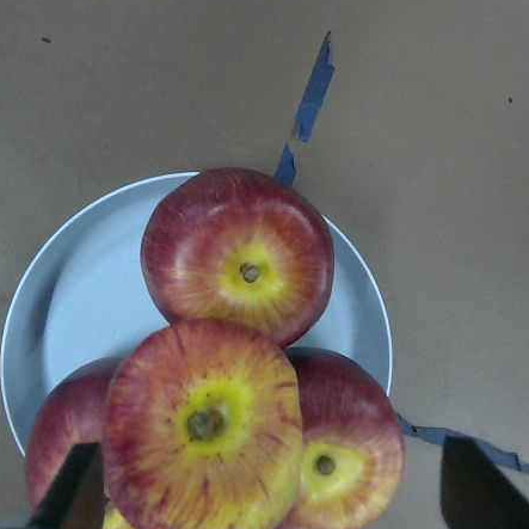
1. Tell me the up/down offset of the streaky red-orange apple @ (238, 247) relative to the end effector's line of sight in the wrist image. (in centimeters)
Up: 6 cm.
2. tool tip to the plate @ (84, 307), distance please
(in centimeters)
14 cm.
3. Along the tool's pointing axis, how far past the tip is the streaky red-orange apple @ (238, 247) in centimeters?
5 cm.
4. Where is the streaky red-orange apple @ (238, 247) left-right relative to the gripper fingers, and how far in centimeters?
Left: 1 cm.
